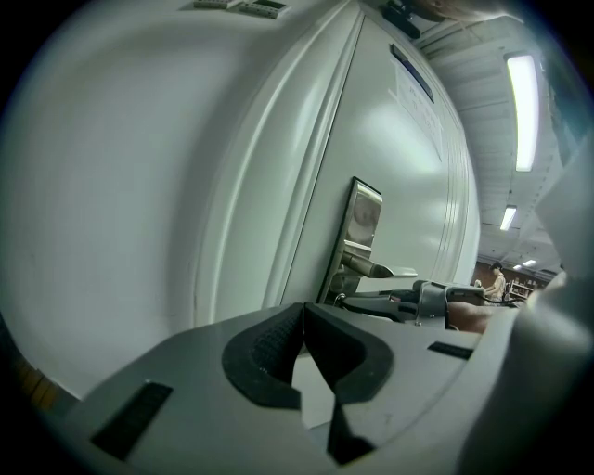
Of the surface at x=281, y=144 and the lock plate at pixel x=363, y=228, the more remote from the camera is the lock plate at pixel x=363, y=228.
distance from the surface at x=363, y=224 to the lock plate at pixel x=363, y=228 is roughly 0.3 in
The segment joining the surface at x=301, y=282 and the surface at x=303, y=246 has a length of 2.2 in.
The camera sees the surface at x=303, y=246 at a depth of 7.6 in.
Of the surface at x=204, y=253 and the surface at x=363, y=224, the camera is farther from the surface at x=363, y=224.
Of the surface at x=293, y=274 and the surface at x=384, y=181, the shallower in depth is the surface at x=293, y=274.
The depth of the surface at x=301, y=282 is 7.9 in.
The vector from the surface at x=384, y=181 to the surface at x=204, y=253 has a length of 12.0 in.
